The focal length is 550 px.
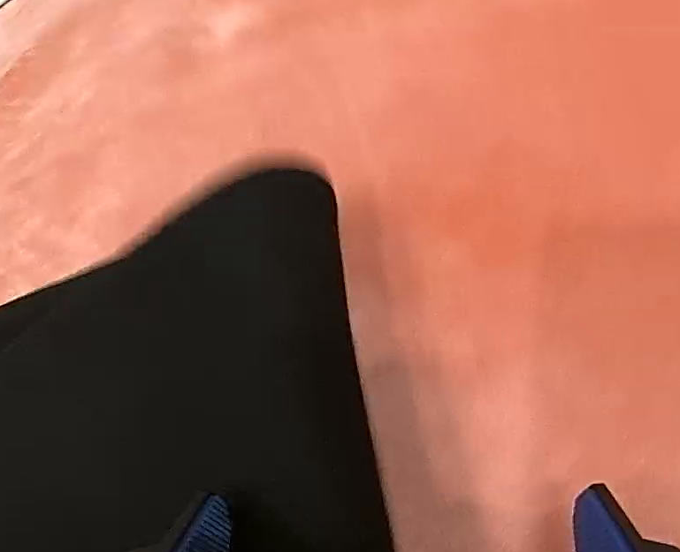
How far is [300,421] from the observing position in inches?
6.00

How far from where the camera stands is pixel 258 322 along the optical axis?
170 mm

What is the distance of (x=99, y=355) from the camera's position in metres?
0.190

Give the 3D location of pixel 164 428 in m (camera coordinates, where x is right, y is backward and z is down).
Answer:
(-0.057, -0.162, 0.047)

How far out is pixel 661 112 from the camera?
180mm

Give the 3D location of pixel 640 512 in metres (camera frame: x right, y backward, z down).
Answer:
(0.081, -0.121, 0.063)

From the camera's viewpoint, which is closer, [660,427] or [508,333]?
[660,427]

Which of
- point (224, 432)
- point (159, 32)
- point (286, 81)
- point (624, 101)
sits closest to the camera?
point (224, 432)

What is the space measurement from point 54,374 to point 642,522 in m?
0.215

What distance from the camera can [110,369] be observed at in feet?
0.602

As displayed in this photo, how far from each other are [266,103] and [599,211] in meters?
0.171

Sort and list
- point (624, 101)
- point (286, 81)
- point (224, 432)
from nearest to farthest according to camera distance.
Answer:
point (224, 432)
point (624, 101)
point (286, 81)

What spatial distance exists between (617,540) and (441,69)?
208mm

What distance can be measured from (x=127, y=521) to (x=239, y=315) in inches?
3.03

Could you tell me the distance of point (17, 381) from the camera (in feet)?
0.678

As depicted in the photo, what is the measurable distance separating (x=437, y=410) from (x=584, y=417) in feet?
0.146

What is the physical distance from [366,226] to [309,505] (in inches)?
4.12

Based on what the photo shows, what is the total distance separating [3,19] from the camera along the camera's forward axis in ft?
2.447

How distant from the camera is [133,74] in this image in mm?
353

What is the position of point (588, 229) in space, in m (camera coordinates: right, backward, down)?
(0.082, -0.168, -0.017)

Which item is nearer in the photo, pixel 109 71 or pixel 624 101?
pixel 624 101

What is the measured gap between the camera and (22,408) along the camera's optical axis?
19.7 centimetres

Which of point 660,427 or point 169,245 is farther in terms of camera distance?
point 169,245
